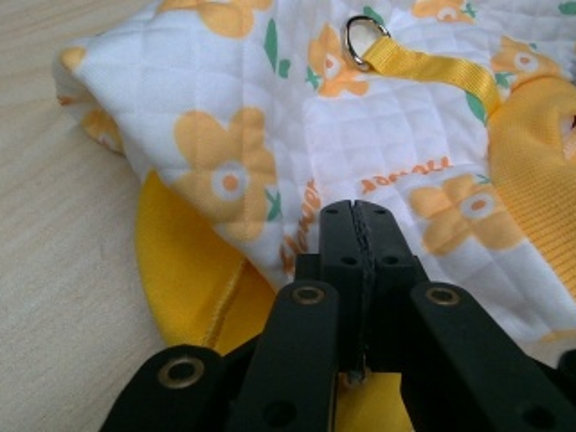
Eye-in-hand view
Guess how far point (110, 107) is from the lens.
around 0.082 meters

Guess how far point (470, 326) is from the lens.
around 0.059 meters

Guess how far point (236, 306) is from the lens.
around 0.094 meters

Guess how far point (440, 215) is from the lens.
around 0.096 meters

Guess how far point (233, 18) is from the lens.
around 0.092 meters

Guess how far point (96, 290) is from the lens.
around 0.109 meters

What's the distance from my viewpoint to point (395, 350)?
around 0.076 meters

